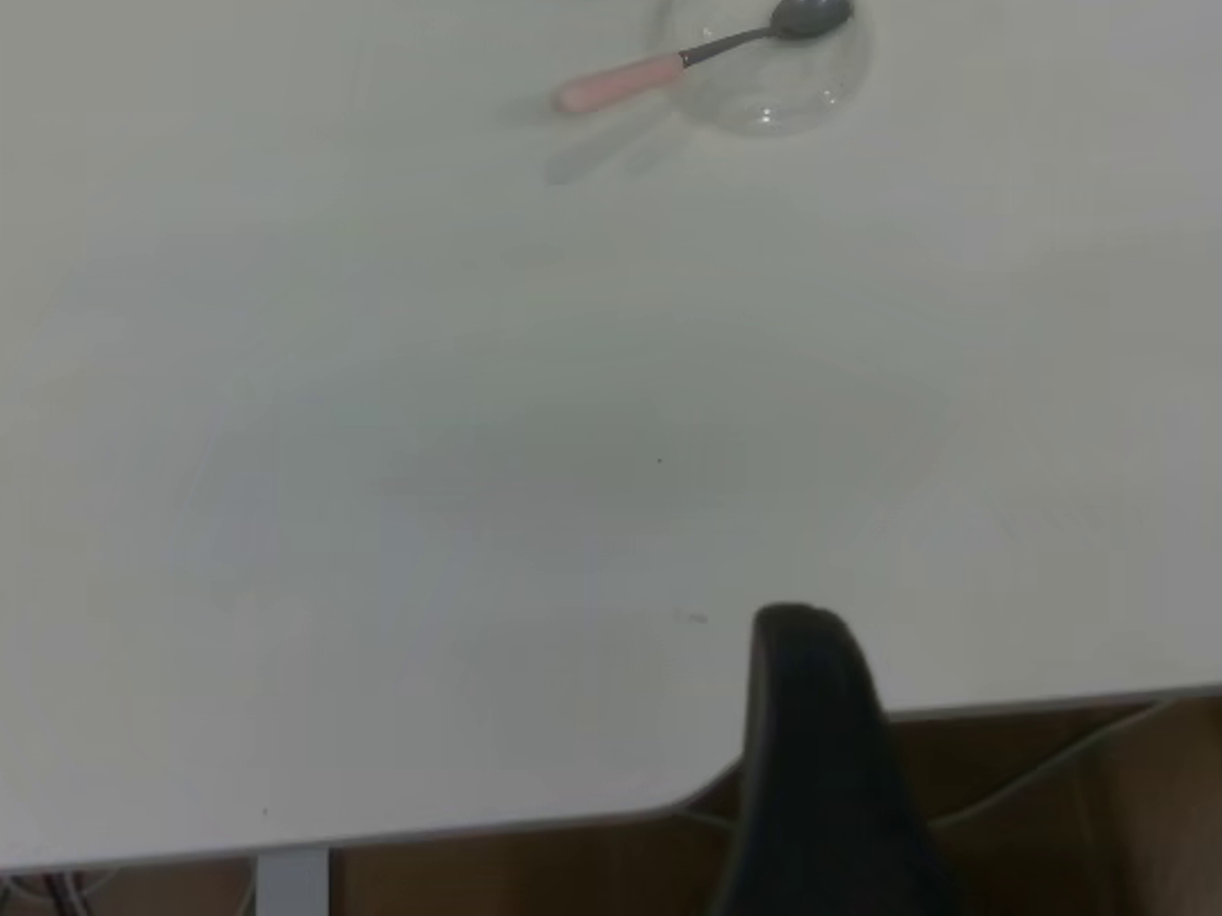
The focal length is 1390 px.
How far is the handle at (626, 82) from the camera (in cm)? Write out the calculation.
Physical span ≈ 5.4 cm
Edges: (555, 102), (683, 68)
Span in pixels = √((683 - 555)² + (102 - 68)²) = 132 px
Distance from the camera = focal length · physical span / span in pixels = 1390 · 5.4 / 132 = 56.9 cm
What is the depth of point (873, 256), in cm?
53.1
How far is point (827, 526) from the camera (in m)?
0.485
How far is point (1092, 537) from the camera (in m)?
0.479
